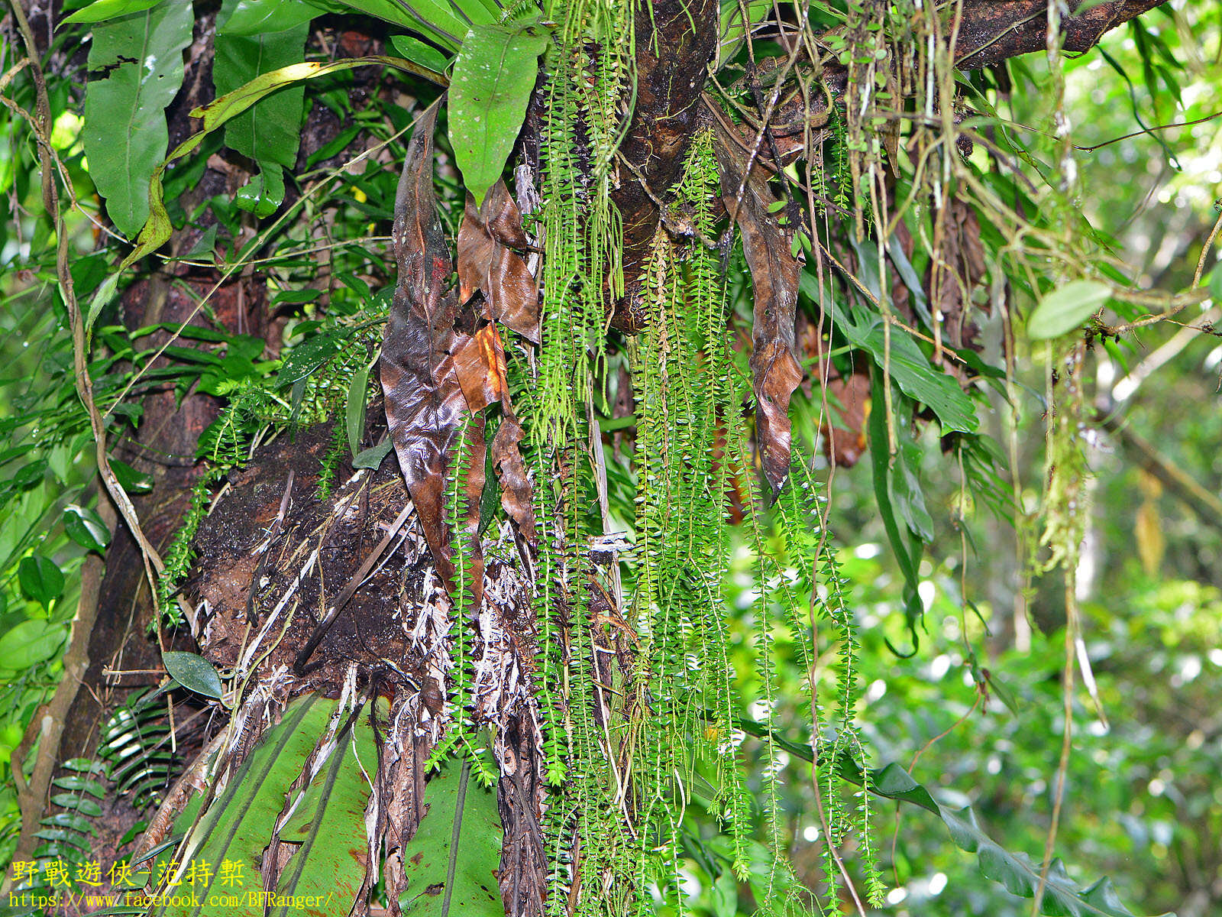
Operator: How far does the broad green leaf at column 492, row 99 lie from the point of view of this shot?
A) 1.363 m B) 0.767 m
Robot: B)
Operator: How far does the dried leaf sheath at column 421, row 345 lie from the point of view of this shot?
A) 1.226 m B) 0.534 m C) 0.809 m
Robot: C)
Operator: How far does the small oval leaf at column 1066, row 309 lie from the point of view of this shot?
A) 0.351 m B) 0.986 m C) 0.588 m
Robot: C)
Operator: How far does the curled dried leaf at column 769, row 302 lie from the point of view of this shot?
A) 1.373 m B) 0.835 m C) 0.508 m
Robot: B)
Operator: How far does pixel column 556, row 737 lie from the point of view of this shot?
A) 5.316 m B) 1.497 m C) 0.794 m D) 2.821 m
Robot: C)
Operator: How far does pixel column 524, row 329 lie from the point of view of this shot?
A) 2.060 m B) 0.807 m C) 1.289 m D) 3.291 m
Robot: B)
